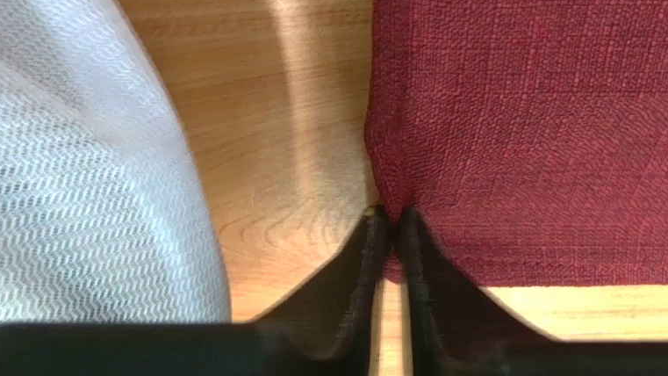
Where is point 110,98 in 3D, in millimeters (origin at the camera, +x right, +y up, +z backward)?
(-34, 14, -90)

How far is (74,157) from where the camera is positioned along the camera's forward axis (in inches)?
3.40

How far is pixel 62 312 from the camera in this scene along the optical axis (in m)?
0.097

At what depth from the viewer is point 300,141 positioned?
142 millimetres

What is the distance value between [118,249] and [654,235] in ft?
0.451

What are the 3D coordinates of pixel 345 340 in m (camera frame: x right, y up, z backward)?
(0.002, -0.018, -0.069)

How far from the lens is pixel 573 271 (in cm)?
16.3

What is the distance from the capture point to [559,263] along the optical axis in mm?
161

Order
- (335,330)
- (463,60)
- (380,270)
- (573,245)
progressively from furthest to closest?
1. (573,245)
2. (463,60)
3. (380,270)
4. (335,330)

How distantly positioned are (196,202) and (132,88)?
0.072ft

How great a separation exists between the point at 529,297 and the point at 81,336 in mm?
158

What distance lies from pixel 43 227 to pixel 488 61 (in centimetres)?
9.2

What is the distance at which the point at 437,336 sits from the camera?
0.232ft

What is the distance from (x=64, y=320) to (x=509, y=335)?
7.0cm

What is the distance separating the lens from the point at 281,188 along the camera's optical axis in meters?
0.153

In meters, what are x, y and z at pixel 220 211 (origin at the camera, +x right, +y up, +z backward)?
(-0.030, -0.006, -0.160)

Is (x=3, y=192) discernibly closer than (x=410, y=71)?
Yes

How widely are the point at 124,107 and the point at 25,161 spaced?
0.051ft

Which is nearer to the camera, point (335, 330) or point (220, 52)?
point (335, 330)

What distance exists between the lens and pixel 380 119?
0.135m

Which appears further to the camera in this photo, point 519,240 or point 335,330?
point 519,240

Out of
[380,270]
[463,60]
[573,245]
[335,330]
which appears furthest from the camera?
[573,245]

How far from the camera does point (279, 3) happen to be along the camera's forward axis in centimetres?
12.0
